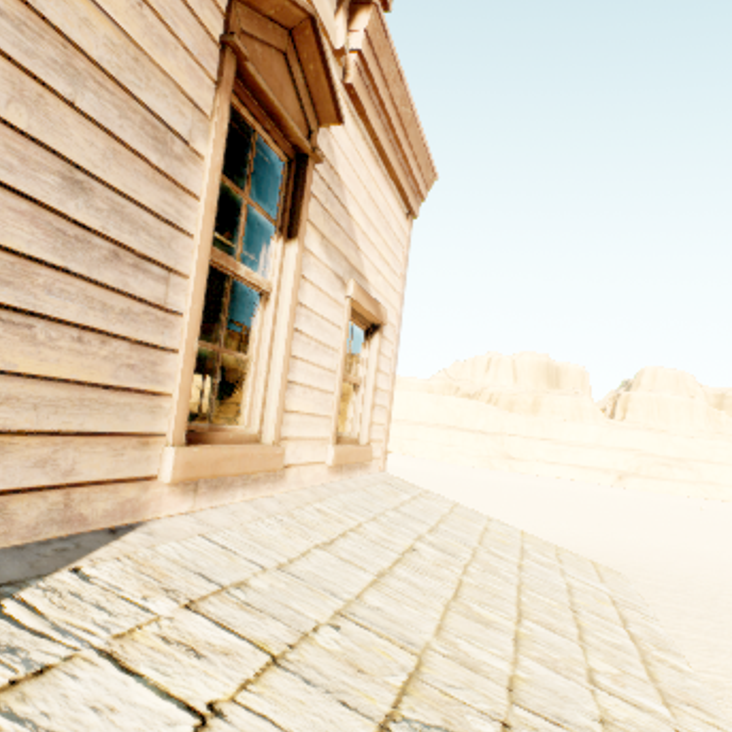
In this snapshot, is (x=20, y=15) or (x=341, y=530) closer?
(x=20, y=15)

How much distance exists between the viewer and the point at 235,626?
196 centimetres

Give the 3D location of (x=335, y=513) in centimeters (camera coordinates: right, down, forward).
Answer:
(-20, 87, 403)

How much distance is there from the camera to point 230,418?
377 centimetres

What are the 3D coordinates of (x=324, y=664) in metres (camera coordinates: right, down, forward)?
(-0.13, 0.86, 1.96)

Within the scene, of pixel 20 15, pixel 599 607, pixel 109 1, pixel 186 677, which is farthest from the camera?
pixel 599 607

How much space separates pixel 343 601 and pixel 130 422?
1.04 m

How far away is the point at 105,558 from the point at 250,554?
2.42 ft

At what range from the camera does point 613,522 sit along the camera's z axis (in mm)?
46484

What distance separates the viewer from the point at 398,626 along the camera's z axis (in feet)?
8.40

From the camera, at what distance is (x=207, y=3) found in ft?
8.69

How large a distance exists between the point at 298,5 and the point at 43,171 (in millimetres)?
1869

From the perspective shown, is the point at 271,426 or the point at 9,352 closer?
the point at 9,352

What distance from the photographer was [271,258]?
148 inches

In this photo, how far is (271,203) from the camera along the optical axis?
3.83 m

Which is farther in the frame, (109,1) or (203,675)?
(109,1)

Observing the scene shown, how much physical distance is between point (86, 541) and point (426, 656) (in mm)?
1207

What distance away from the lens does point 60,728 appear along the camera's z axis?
1.21m

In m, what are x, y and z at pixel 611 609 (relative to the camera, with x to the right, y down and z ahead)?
(1.53, 1.55, 4.48)

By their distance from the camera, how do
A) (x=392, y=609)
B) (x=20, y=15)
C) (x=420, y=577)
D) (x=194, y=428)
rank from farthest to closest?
(x=420, y=577), (x=194, y=428), (x=392, y=609), (x=20, y=15)

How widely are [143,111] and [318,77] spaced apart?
1668mm

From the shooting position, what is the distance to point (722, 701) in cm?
1371

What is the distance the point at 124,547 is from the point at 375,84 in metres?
3.76
